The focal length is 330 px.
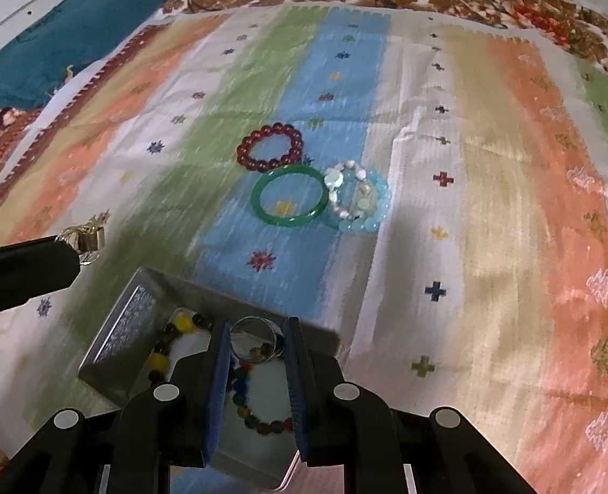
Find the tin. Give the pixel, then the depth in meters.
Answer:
(113, 336), 0.183 meters

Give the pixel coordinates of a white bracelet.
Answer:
(335, 181)

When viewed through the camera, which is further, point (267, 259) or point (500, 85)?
point (500, 85)

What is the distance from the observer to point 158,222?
298mm

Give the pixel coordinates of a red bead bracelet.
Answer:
[244,151]

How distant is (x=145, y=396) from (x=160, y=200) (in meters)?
0.281

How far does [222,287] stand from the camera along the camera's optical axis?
26.0 centimetres

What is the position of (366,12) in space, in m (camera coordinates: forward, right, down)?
(0.522, 0.138, -0.458)

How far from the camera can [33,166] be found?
0.399 metres

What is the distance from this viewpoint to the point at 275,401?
209 mm

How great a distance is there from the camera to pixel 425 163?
301mm

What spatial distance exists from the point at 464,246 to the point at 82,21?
91.2 cm

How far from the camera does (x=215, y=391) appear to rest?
80mm

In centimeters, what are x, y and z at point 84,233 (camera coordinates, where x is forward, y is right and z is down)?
(10.6, -8.4, -0.6)

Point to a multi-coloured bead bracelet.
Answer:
(241, 398)

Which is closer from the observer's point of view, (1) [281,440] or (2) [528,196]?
(1) [281,440]

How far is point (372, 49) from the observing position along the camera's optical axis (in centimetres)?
43.4

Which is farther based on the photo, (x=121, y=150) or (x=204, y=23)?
(x=204, y=23)

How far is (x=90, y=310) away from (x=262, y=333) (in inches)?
6.38

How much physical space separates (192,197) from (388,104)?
0.805 ft

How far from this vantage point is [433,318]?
22.4cm

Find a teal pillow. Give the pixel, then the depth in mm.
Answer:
[64,46], 510 mm

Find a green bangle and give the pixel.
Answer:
(290,222)
